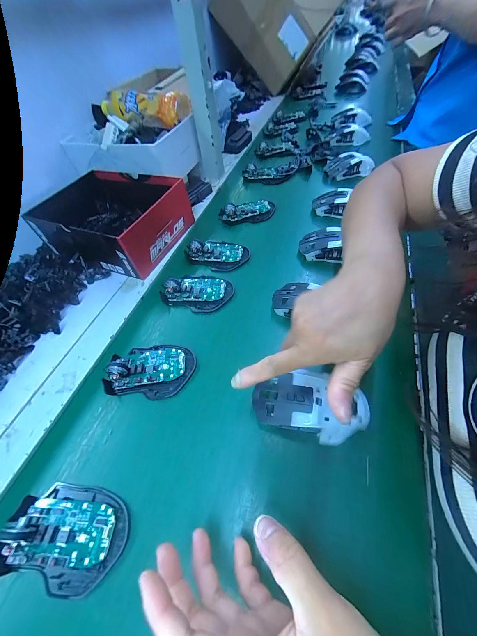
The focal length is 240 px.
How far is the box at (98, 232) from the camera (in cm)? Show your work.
Edges: (23, 215), (188, 229)
Physical size ≈ 32.5 cm
Size in the image = √((188 − 23)² + (229 − 215)²) = 166 px
Depth = focal length × physical size / size in the image = 240 × 32.5 / 166 = 47.0 cm
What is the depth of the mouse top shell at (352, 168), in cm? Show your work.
Edges: (323, 170), (373, 161)
Physical size ≈ 11.6 cm
Size in the image = √((373 − 323)² + (170 − 161)²) = 51 px
Depth = focal length × physical size / size in the image = 240 × 11.6 / 51 = 54.6 cm
